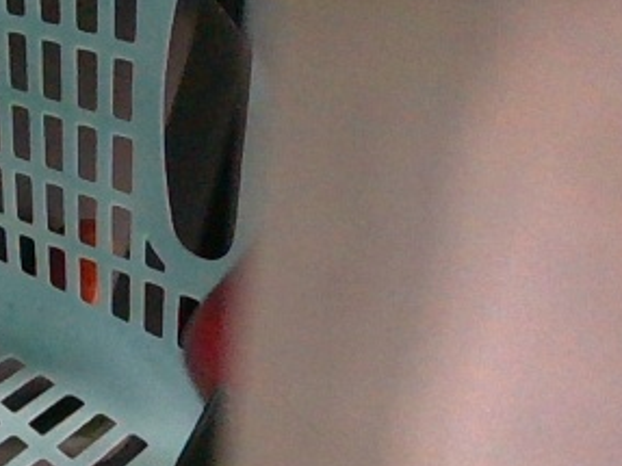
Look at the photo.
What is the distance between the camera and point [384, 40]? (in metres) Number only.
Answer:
0.069
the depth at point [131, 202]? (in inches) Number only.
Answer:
11.7
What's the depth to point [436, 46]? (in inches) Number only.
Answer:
2.7
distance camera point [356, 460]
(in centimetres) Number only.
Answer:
7.4
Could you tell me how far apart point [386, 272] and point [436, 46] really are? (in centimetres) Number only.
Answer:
1.8
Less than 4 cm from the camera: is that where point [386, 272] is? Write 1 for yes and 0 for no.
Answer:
0
